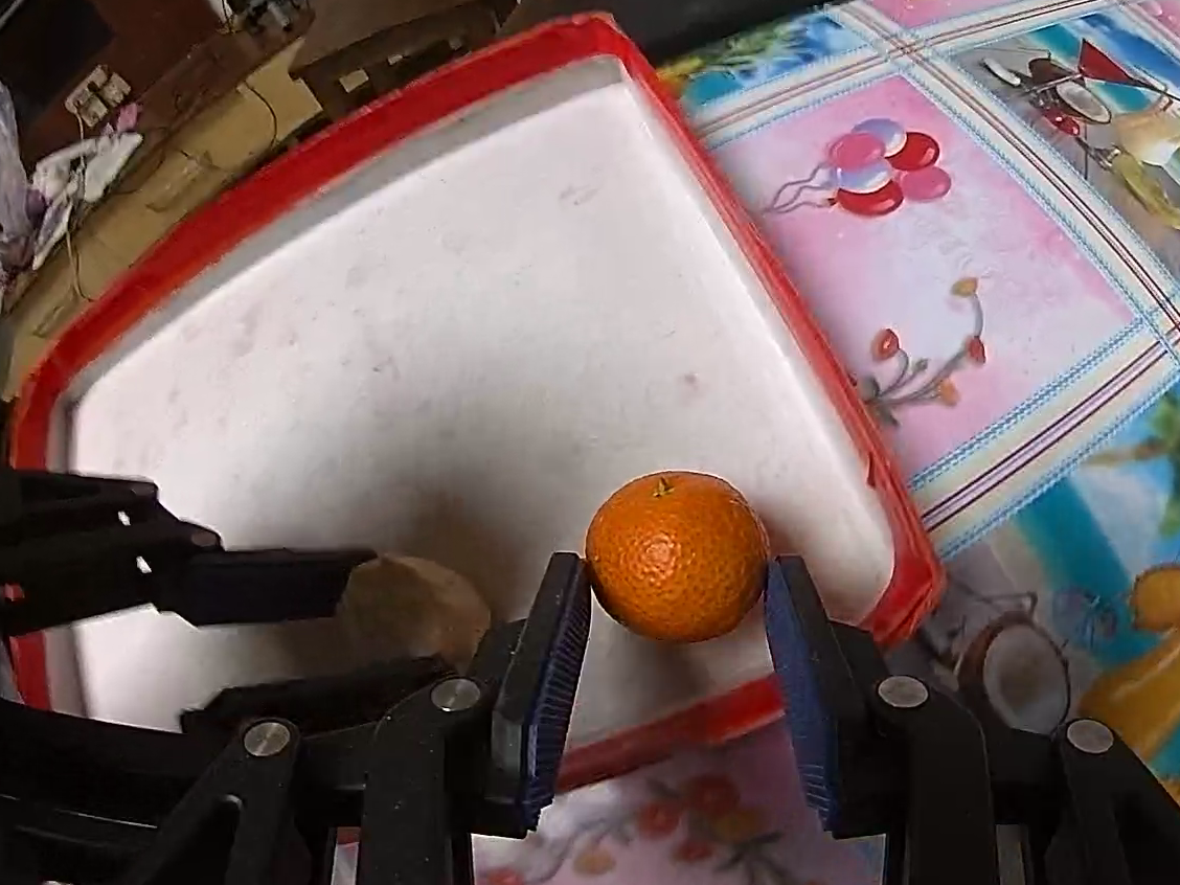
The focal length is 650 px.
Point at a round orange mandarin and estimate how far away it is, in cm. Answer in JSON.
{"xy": [678, 557], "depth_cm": 11.3}
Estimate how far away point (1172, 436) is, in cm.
14.2
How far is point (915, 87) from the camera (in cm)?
20.4
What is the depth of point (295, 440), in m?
0.17
